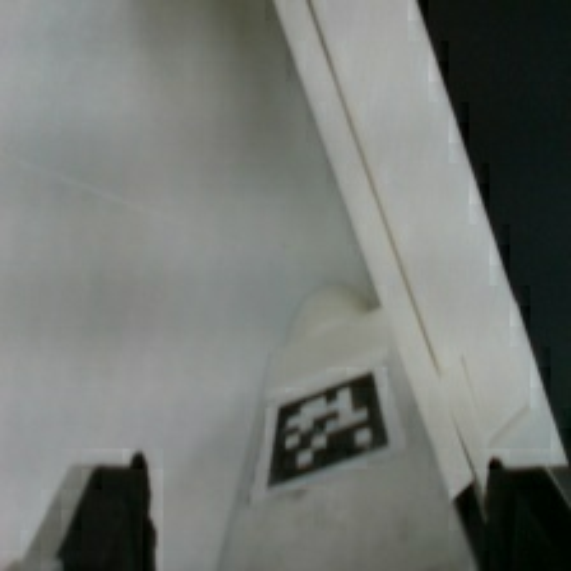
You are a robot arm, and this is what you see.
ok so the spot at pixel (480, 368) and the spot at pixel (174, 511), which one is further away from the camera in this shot The spot at pixel (174, 511)
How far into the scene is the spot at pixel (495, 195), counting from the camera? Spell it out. Twelve centimetres
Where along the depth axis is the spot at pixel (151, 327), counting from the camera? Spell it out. Thirteen centimetres
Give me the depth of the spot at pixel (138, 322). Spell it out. Thirteen centimetres
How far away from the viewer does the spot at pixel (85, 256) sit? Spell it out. Thirteen centimetres
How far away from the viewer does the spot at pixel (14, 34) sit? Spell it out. Thirteen centimetres
